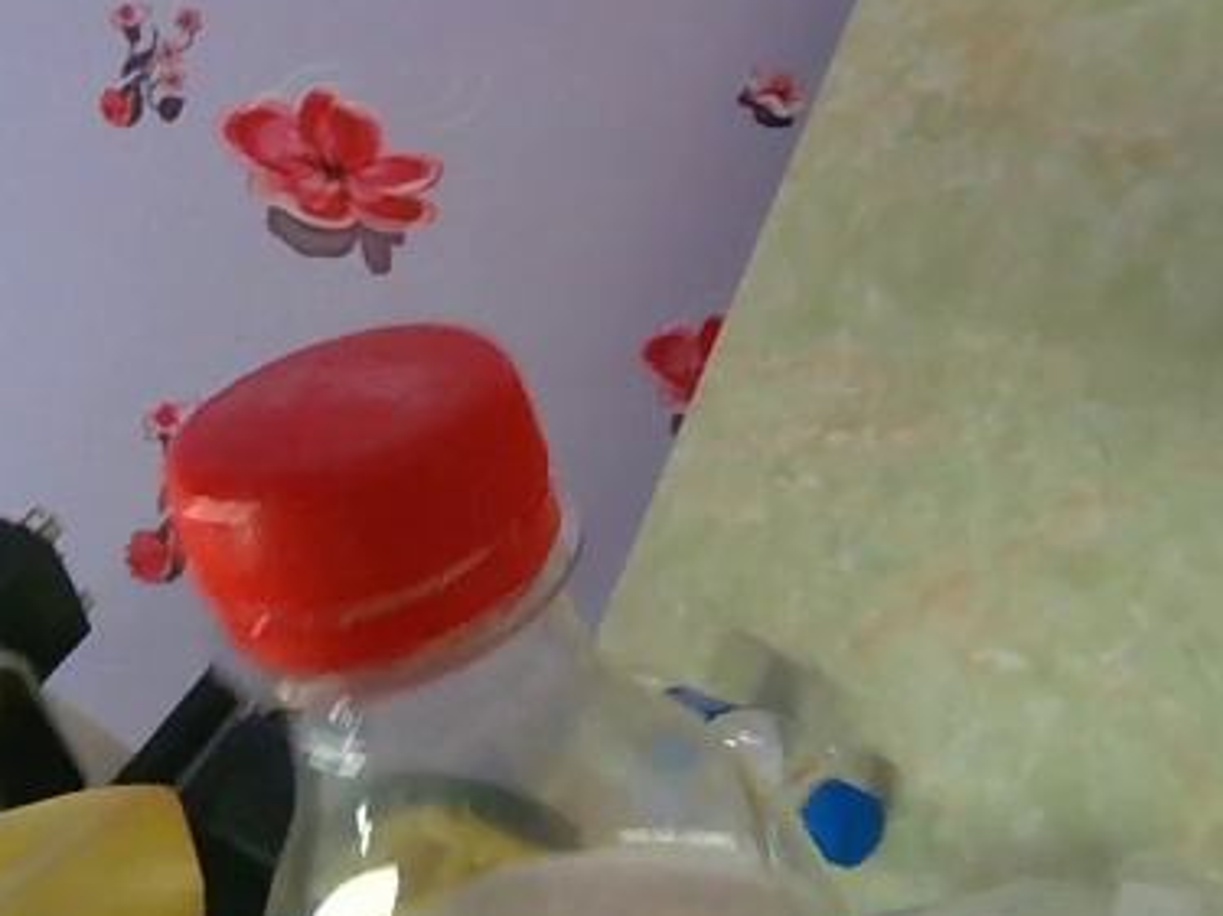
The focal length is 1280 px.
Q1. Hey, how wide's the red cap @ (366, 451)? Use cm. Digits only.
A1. 2.9

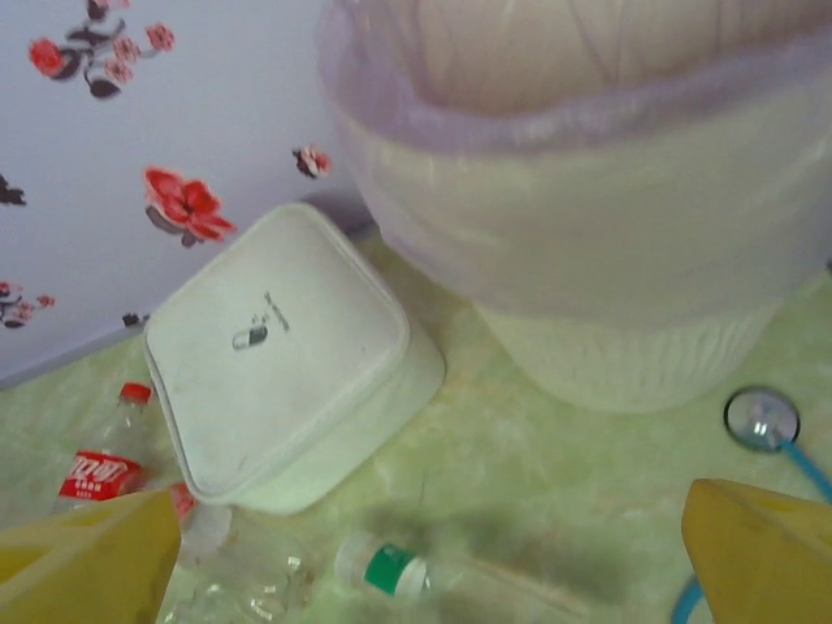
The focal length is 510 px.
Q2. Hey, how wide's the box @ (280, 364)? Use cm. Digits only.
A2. 22.9

